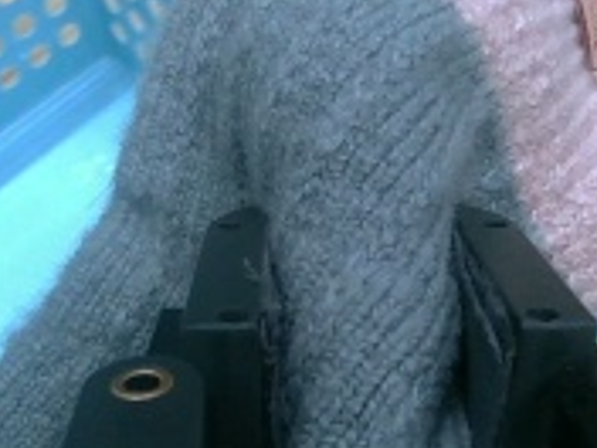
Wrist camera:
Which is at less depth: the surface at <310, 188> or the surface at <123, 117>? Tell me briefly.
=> Closer: the surface at <310, 188>
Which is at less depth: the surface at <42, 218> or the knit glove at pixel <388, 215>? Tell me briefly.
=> Closer: the knit glove at pixel <388, 215>
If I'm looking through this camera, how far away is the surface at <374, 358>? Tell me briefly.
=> About 9.0 cm.
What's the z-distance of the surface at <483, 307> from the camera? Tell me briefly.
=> About 8.8 cm.
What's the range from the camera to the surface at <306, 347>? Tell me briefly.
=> Looks like 9.2 cm.
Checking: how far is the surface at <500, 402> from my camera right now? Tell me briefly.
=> The depth is 8.0 cm.
